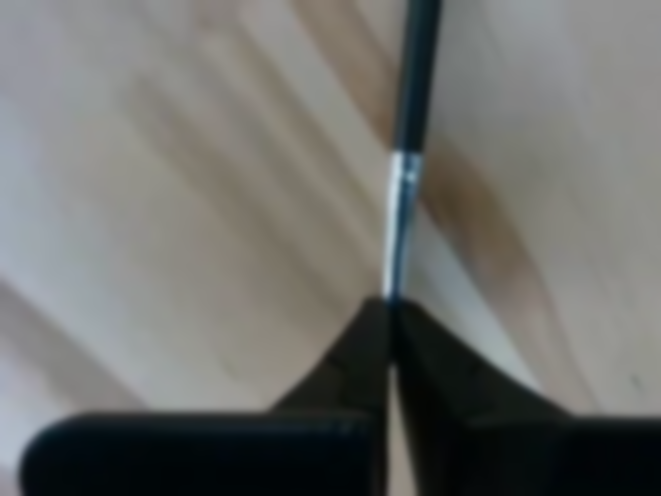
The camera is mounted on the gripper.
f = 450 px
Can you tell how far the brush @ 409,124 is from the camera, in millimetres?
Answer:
91 millimeters
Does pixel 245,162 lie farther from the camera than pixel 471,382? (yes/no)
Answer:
yes
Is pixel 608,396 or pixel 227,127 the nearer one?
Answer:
pixel 227,127
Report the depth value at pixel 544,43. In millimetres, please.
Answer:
90 millimeters
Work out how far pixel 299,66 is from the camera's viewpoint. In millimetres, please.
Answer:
89 millimeters
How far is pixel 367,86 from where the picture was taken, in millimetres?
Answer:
91 millimeters
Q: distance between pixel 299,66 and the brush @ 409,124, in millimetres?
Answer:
25 millimeters
